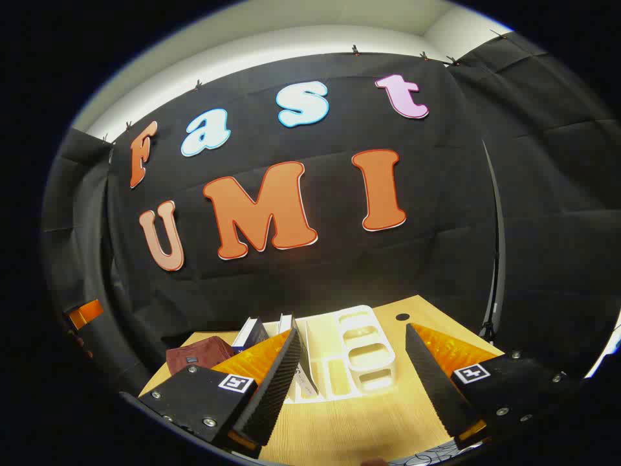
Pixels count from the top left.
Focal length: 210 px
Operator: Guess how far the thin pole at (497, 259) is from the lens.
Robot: Close to 66.1 centimeters.
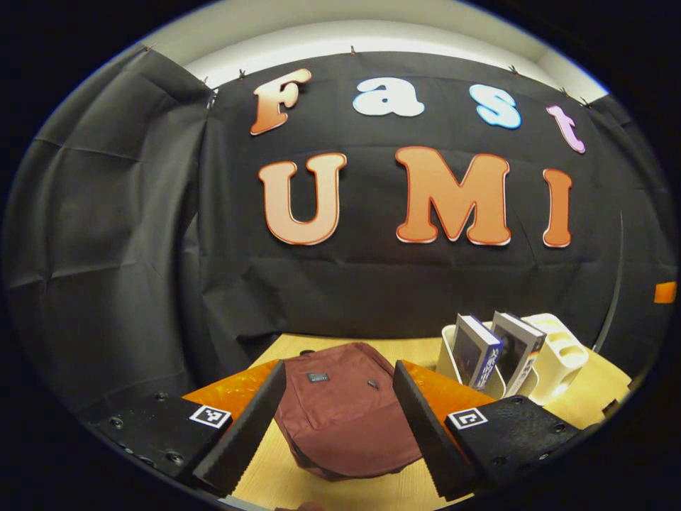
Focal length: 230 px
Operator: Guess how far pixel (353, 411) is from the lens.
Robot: Close to 35.7 centimeters.
